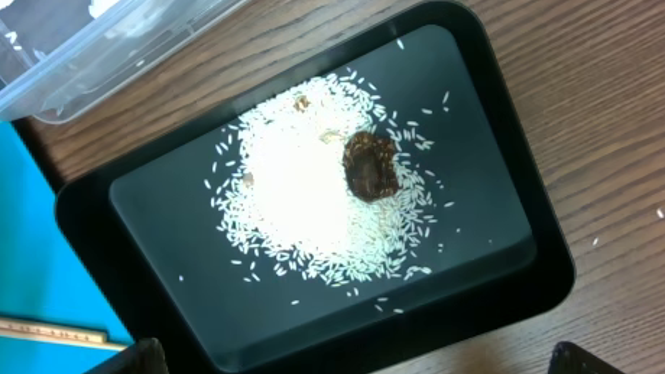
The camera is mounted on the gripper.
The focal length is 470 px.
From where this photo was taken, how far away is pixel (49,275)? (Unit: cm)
35 cm

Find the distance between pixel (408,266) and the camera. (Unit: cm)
31 cm

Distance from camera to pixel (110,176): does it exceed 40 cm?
no

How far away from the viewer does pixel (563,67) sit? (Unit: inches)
11 in

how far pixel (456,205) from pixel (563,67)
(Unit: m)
0.10 m

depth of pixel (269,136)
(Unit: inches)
12 in

